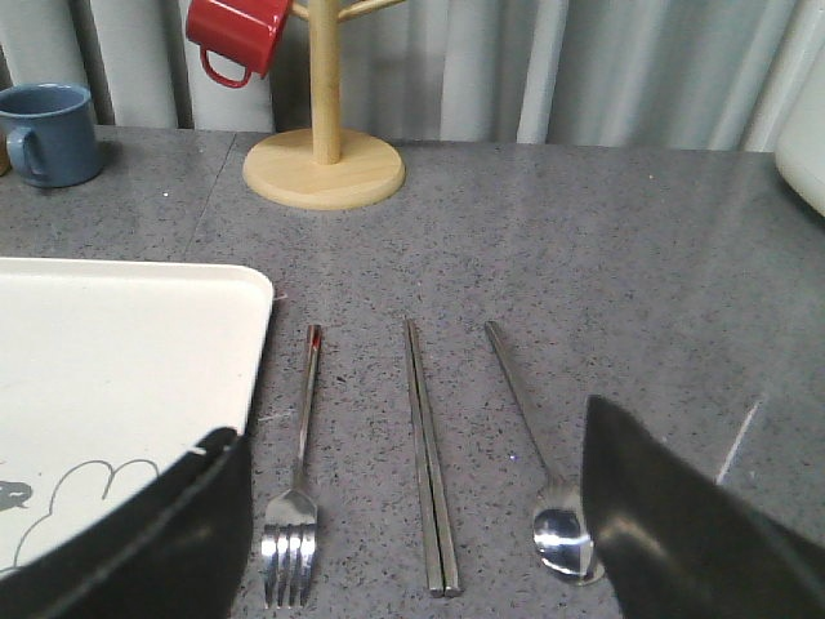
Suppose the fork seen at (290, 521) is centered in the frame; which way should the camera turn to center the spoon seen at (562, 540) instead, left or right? Right
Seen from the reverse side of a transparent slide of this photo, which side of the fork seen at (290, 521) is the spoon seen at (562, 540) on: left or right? Left
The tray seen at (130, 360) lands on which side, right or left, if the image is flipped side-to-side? Right
